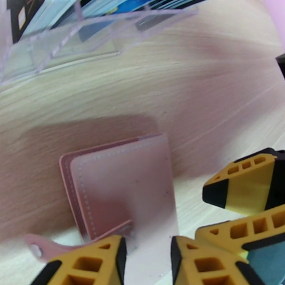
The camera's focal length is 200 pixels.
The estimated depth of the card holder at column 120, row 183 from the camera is 4.3 in.
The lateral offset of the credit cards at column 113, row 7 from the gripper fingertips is 0.7 in to the left.
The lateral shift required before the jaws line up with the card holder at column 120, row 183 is 0.6 in to the left.
